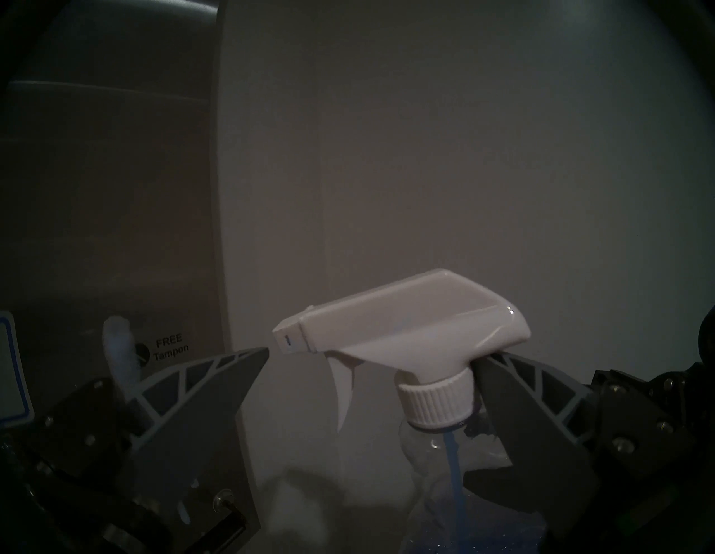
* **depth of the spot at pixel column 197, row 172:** 19.0 cm
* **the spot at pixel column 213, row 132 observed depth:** 26.1 cm
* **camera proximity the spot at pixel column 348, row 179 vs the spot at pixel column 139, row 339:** The spot at pixel column 139, row 339
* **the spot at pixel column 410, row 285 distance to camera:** 9.6 cm
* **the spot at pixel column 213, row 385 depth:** 7.7 cm
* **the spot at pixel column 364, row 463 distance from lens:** 49.2 cm
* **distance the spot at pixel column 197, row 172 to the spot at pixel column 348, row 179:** 28.7 cm
